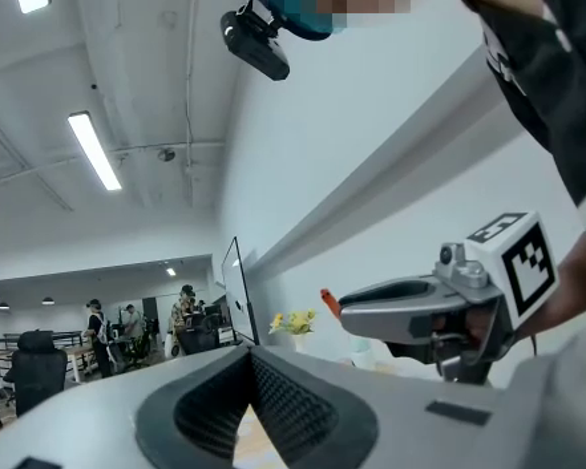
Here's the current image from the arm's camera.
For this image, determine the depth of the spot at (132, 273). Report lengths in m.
4.09
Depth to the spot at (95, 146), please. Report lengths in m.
1.25
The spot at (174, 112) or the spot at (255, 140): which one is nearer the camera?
spot at (255, 140)
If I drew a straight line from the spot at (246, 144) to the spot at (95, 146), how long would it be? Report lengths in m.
1.49
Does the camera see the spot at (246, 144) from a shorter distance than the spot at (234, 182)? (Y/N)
Y
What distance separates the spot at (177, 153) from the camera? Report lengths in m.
2.28
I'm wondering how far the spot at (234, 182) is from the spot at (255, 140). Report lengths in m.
0.74
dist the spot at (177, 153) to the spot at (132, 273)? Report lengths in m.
3.84
